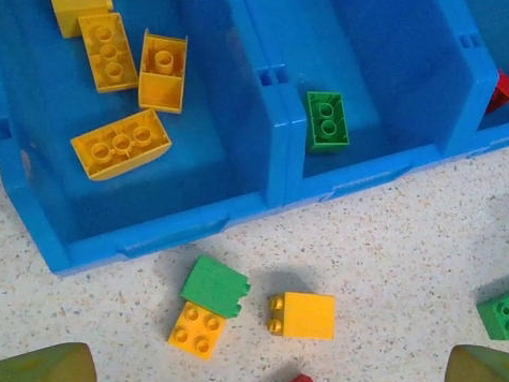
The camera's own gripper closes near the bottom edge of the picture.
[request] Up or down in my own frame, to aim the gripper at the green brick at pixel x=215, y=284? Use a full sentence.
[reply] In the tool frame, pointing straight at the green brick at pixel x=215, y=284 requires the gripper to move down.
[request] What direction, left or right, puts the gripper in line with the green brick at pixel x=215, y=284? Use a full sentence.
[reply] To grasp the green brick at pixel x=215, y=284, the jaws have to slide left.
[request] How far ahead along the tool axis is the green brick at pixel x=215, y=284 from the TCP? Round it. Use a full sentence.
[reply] The along-axis distance from the fingertips to the green brick at pixel x=215, y=284 works out to 17cm.
